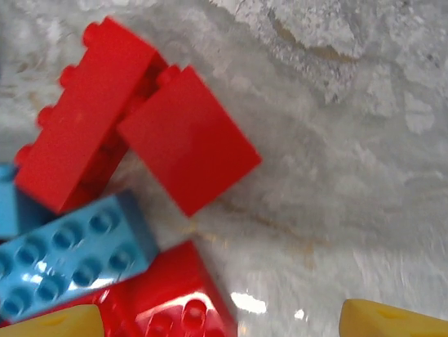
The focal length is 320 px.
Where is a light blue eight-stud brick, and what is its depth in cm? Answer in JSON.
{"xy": [65, 254], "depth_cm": 12.4}
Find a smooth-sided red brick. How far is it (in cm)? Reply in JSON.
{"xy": [188, 150], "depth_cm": 10.3}
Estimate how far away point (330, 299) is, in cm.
14.1
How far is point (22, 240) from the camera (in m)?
0.124
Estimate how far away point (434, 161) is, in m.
0.130
